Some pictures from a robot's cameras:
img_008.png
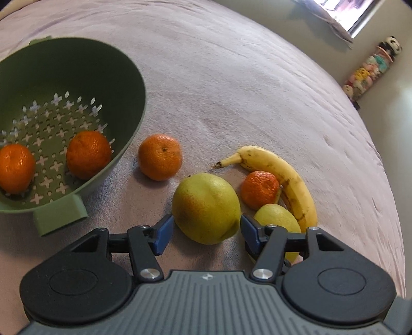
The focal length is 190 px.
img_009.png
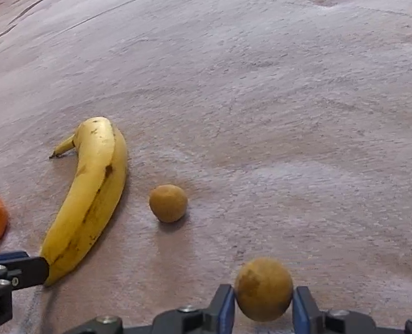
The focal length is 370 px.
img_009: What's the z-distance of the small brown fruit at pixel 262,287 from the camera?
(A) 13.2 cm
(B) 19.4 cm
(A) 13.2 cm
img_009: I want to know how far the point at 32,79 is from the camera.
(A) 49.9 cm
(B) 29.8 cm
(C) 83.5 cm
(A) 49.9 cm
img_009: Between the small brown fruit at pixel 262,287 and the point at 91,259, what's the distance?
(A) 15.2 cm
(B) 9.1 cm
(A) 15.2 cm
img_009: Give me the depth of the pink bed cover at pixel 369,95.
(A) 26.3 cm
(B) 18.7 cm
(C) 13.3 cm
(A) 26.3 cm
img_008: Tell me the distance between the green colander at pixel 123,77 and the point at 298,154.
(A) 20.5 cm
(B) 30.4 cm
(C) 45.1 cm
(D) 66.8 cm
(B) 30.4 cm
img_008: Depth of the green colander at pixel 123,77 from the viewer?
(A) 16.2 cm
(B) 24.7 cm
(A) 16.2 cm
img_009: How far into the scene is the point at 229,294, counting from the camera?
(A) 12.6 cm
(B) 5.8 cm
(A) 12.6 cm
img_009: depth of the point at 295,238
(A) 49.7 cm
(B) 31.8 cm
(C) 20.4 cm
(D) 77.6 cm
(C) 20.4 cm
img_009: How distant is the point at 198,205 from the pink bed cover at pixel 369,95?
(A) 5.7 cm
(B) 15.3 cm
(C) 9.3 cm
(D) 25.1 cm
(B) 15.3 cm
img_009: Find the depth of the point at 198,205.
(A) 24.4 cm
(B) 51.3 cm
(A) 24.4 cm
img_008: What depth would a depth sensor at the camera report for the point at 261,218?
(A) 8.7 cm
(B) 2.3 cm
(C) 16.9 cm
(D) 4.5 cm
(C) 16.9 cm
